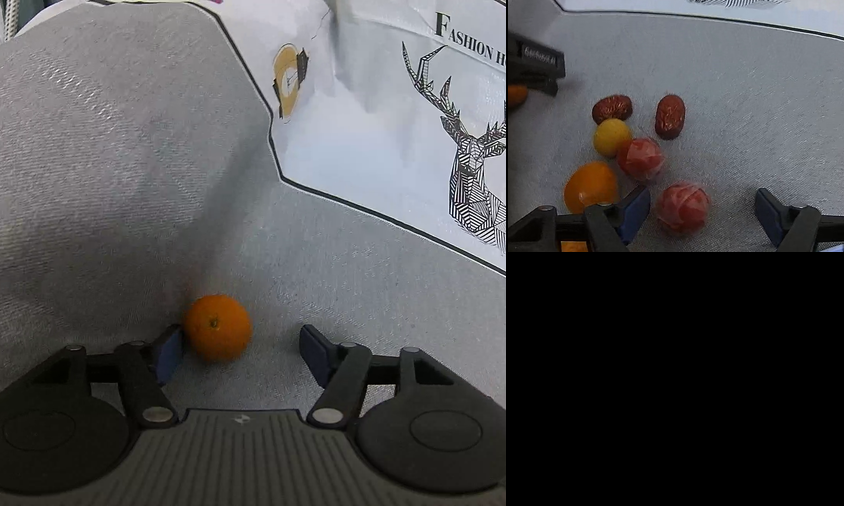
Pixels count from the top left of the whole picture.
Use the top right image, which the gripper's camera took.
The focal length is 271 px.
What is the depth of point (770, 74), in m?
0.221
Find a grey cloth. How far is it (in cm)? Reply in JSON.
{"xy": [778, 122], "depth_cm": 19.7}
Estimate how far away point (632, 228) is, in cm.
10.3
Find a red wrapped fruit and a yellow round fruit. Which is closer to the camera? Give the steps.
Red wrapped fruit: pixel (683, 209), depth ~ 14.4 cm
Yellow round fruit: pixel (612, 137), depth ~ 17.9 cm
Compare the depths: 14.4 < 17.9
Closer: red wrapped fruit
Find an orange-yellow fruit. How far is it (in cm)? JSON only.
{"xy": [590, 187], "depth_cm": 15.2}
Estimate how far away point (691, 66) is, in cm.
23.3
